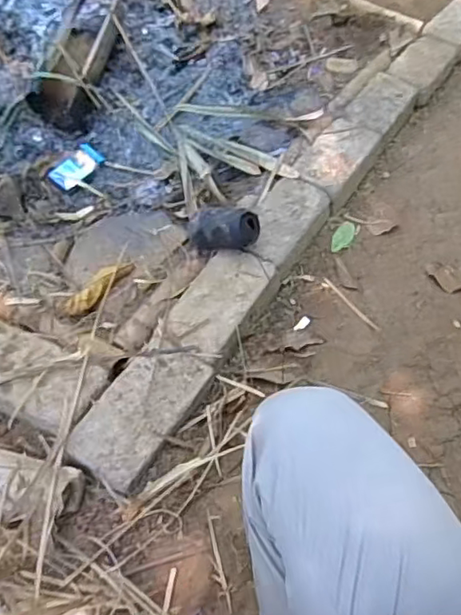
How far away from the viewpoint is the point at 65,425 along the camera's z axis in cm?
80.3

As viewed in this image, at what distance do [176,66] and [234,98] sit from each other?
14.8 cm

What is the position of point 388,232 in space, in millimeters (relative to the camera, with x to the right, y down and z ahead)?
(314, -146, 1128)

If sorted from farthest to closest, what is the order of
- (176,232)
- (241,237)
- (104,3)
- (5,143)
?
(104,3) → (5,143) → (176,232) → (241,237)

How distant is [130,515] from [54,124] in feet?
2.806

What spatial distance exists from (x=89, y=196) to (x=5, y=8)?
560 millimetres

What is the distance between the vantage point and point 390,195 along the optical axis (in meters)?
1.187

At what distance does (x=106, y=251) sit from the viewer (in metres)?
1.018

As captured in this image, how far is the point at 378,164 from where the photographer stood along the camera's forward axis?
1.226m

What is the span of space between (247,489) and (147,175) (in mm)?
860

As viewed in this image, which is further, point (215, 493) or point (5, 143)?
point (5, 143)

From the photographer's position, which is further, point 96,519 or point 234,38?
point 234,38

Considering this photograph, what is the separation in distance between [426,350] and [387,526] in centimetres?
54.7

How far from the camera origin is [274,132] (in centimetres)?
123.1

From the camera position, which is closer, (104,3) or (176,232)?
(176,232)

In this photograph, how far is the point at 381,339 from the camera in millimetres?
975

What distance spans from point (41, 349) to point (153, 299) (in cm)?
18.7

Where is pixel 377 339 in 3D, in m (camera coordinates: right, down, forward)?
(0.254, 0.055, 0.977)

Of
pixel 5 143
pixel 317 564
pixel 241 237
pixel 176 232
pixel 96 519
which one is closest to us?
pixel 317 564

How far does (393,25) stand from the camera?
1499mm

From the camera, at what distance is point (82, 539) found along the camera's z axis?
30.44 inches

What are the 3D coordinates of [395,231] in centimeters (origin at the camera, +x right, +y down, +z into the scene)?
(32.9, -14.8, 113.1)

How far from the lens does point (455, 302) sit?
1020 millimetres
